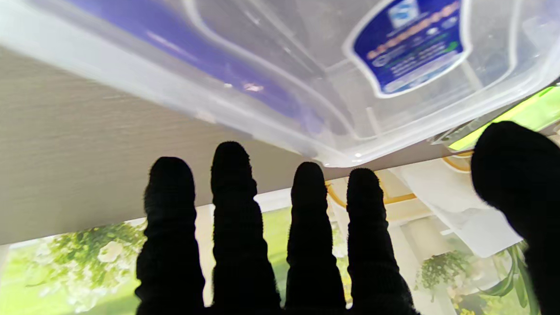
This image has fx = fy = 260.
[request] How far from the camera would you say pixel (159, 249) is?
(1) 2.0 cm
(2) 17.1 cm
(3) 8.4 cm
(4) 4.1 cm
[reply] (3)
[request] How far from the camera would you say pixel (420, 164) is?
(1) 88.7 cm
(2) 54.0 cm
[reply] (2)
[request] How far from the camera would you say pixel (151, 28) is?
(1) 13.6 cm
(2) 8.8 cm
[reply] (1)
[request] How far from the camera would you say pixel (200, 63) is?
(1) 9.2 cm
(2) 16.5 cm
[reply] (2)
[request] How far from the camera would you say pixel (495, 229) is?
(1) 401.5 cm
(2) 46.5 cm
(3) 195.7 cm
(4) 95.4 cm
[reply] (2)
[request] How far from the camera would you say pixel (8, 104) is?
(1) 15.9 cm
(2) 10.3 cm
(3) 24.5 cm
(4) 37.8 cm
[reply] (1)
